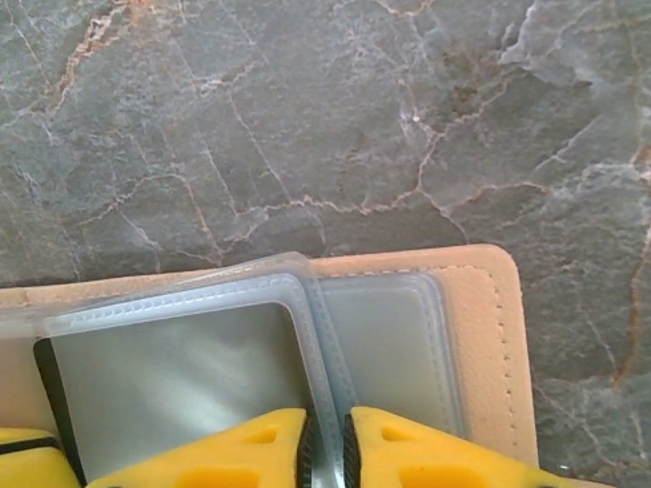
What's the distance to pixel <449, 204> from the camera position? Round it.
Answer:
8 cm
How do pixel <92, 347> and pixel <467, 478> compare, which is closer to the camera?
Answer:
pixel <467, 478>
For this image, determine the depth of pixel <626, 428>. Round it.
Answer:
8 cm
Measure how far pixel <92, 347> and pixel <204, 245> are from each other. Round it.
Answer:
3 cm
